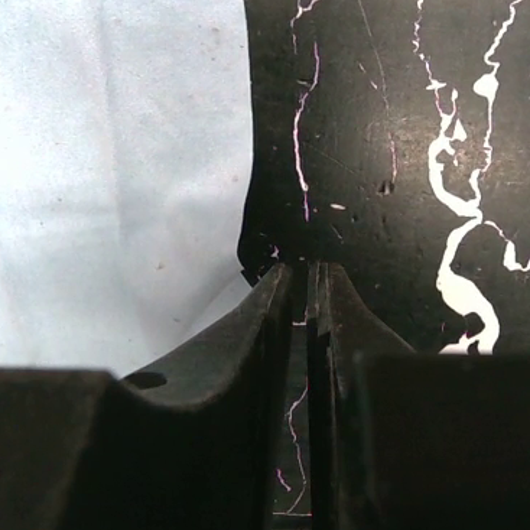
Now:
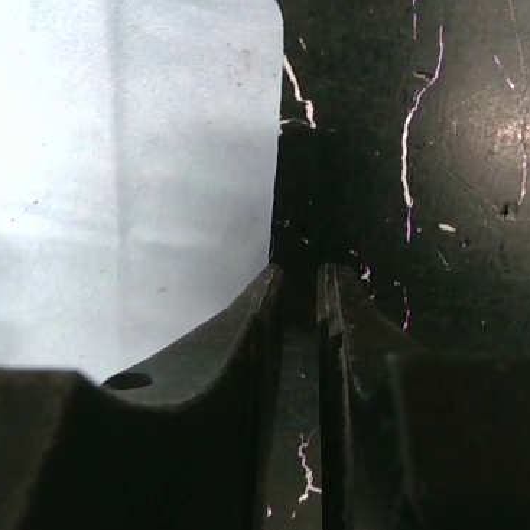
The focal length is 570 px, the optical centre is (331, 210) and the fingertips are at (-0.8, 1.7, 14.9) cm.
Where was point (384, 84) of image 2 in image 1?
[275, 91]
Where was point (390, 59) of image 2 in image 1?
[277, 71]
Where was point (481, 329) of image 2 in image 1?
[376, 293]
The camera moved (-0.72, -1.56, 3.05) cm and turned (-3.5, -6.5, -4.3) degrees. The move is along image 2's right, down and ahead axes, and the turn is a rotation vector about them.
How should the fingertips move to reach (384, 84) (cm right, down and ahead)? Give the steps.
In image 1: (275, 91)
Lens distortion: small
Without the rotation = (275, 91) rotated by (3.5, 6.5, 4.3) degrees = (350, 53)
Shift in x = 350 - 384 = -34 px
Pixels from centre = 350 - 331 = 19 px
Depth = (focal length * move right - pixels from centre * move ahead) / shift = (570 * (-0.72) - 19 * 3.05) / (-34) = (-410.4 - 57.95) / (-34) = -468.35 / (-34) = 13.8 cm
Right of the camera = (x - centre x) * depth / focal length = (384 - 331) * 13.8 / 570 = 1.3 cm
Down from the camera = (y - centre y) * depth / focal length = (84 - 210) * 13.8 / 570 = -3.1 cm
From the fingertips = (right, down, depth) - fingertips = (1.3, -3.1, 13.8) - (-0.8, 1.7, 14.9) = (2.1, -4.8, -1.1) cm
Is that point where the fingertips would close? no
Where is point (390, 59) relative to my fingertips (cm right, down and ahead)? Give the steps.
In image 1: (277, 71)
Lens distortion: small
Without the rotation = (277, 71) rotated by (3.5, 6.5, 4.3) degrees = (353, 33)
Shift in x = 353 - 390 = -37 px
Pixels from centre = 353 - 331 = 22 px
Depth = (focal length * move right - pixels from centre * move ahead) / shift = (570 * (-0.72) - 22 * 3.05) / (-37) = (-410.4 - 67.1) / (-37) = -477.5 / (-37) = 12.9 cm
Right of the camera = (x - centre x) * depth / focal length = (390 - 331) * 12.9 / 570 = 1.3 cm
Down from the camera = (y - centre y) * depth / focal length = (59 - 210) * 12.9 / 570 = -3.4 cm
From the fingertips = (right, down, depth) - fingertips = (1.3, -3.4, 12.9) - (-0.8, 1.7, 14.9) = (2.1, -5.1, -2.0) cm
Is that point where the fingertips would close? no
